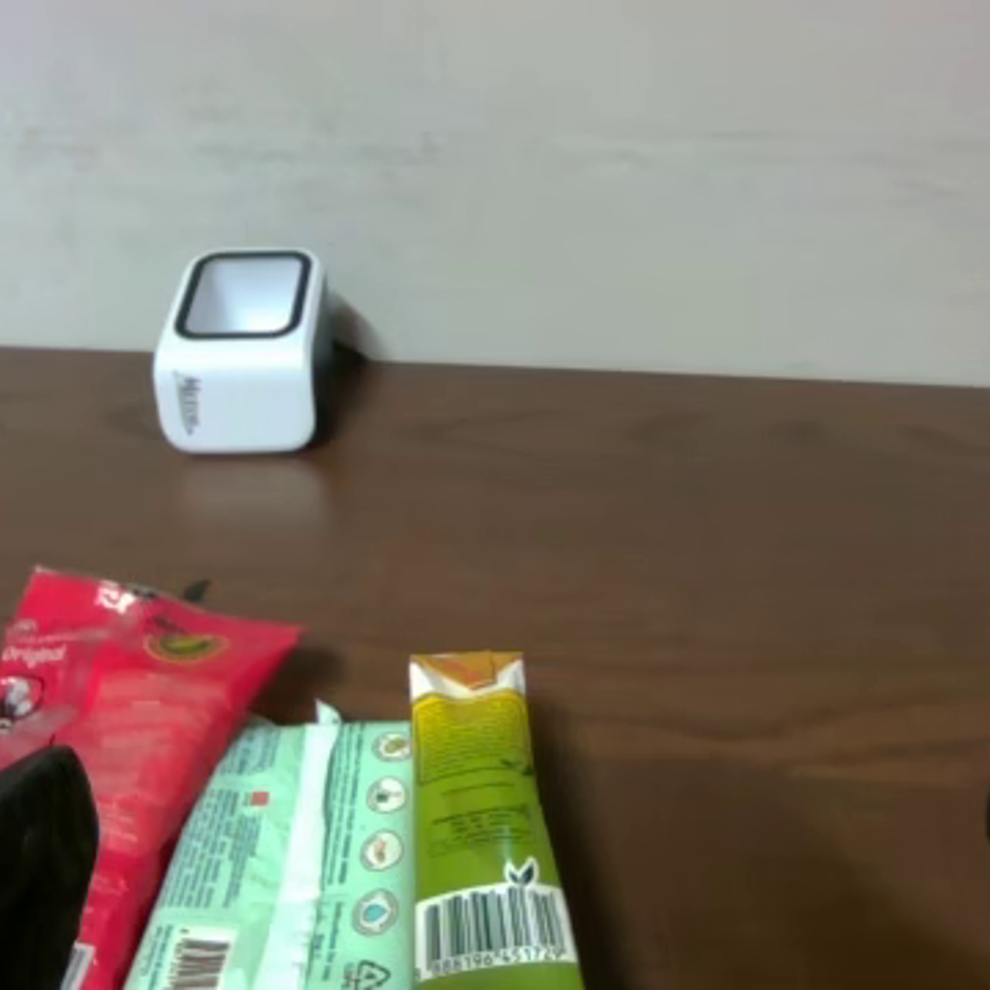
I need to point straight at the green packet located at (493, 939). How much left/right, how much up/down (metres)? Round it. 0.01 left, 0.10 down
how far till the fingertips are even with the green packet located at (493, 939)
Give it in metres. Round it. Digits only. 0.07
